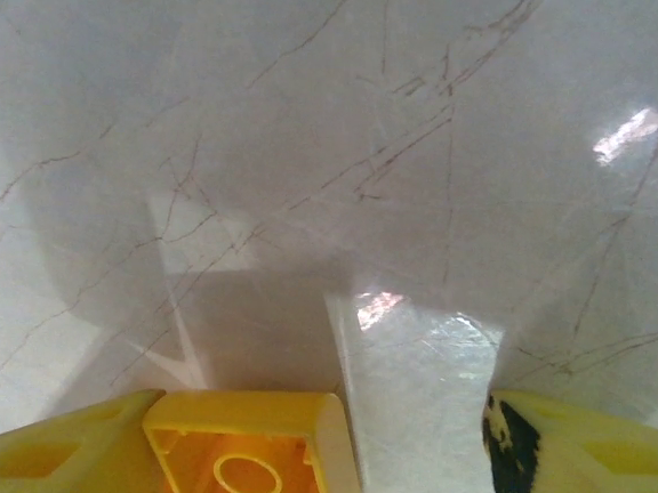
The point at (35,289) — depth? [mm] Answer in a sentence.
The point at (35,289) appears at a camera distance of 100 mm.
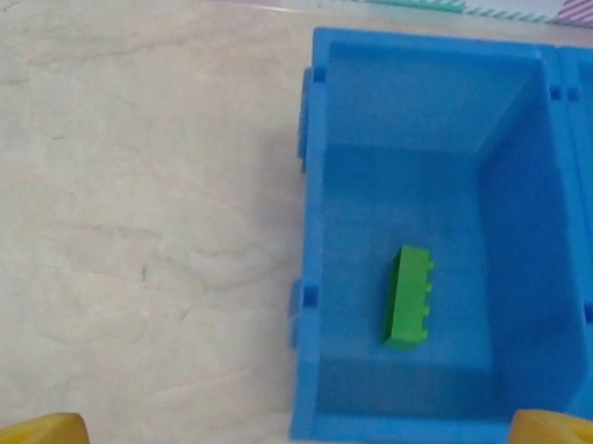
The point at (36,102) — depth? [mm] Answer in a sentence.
The point at (36,102) appears at a camera distance of 430 mm.
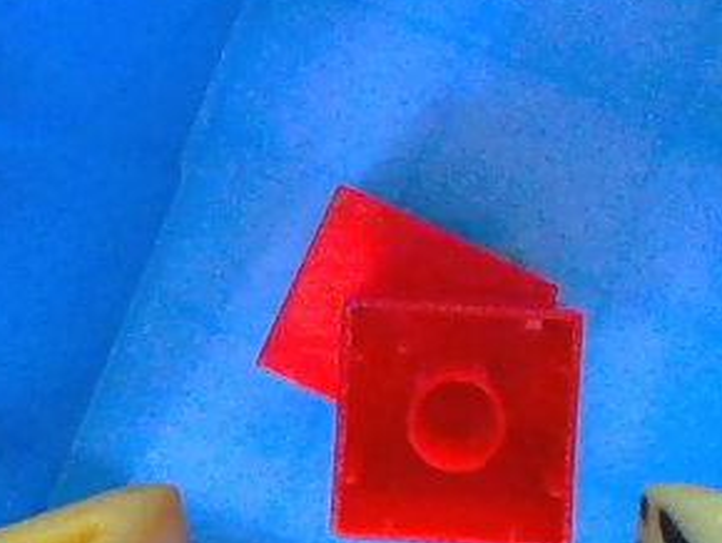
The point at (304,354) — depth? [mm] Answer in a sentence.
The point at (304,354) appears at a camera distance of 157 mm.
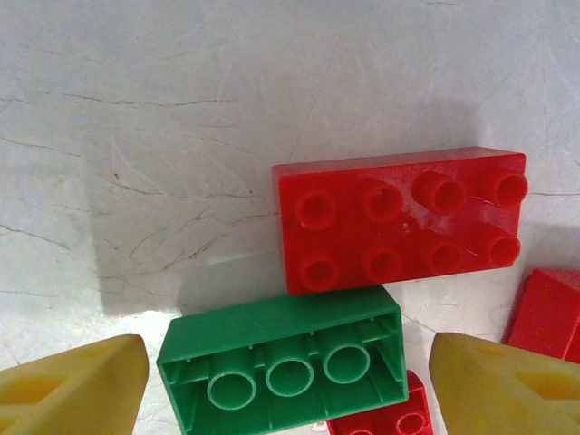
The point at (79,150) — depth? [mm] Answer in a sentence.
The point at (79,150) appears at a camera distance of 94 mm.
